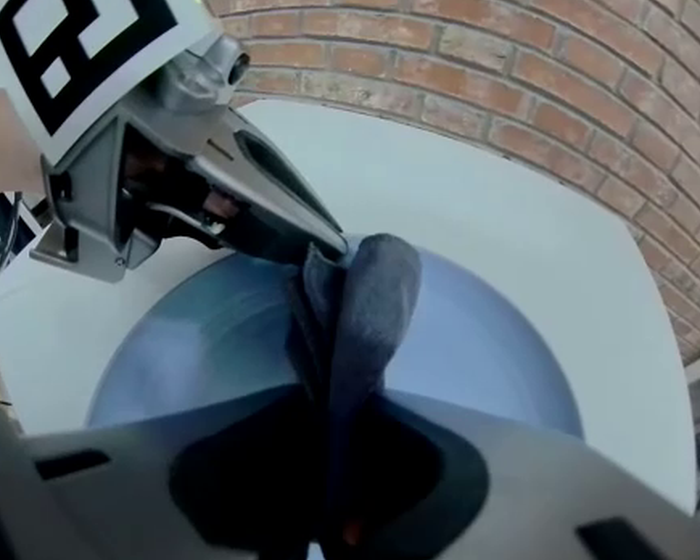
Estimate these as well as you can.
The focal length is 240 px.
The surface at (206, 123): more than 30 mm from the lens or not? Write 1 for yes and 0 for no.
1
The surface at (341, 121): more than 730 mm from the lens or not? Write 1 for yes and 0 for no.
0
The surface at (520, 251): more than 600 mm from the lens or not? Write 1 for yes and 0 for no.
0
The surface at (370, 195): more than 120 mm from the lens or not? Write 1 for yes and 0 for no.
1
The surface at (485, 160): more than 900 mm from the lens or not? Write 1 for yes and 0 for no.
0
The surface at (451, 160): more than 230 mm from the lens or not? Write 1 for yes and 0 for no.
1
